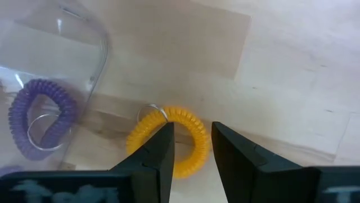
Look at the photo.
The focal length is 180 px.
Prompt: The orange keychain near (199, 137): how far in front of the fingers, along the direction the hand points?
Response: 12 millimetres

